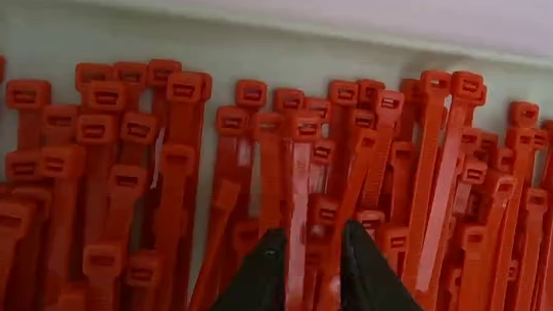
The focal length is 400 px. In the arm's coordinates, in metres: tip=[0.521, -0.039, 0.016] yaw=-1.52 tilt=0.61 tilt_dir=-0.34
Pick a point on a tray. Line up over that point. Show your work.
Tray: pixel (44, 35)
Where the gripper would land: (294, 225)
Error right in the picture: about -0.070 m
Error up in the picture: about 0.054 m
Picture right, in the arm's axes = (cos(yaw), sin(yaw)) = (cos(-1.52), sin(-1.52)) = (0.051, -0.999)
Picture up, in the arm's axes = (-sin(yaw), cos(yaw)) = (0.999, 0.051)
Move = error right * picture right + error up * picture up = -0.070 * (0.051, -0.999) + 0.054 * (0.999, 0.051) = (0.050, 0.073) m
Goal = tip + move = (0.521, -0.039) + (0.050, 0.073) = (0.571, 0.034) m
Length of the move = sqrt(0.050^2 + 0.073^2) = 0.088 m
Already lined up (within 0.02 m)? 0.088 >= 0.02, so no
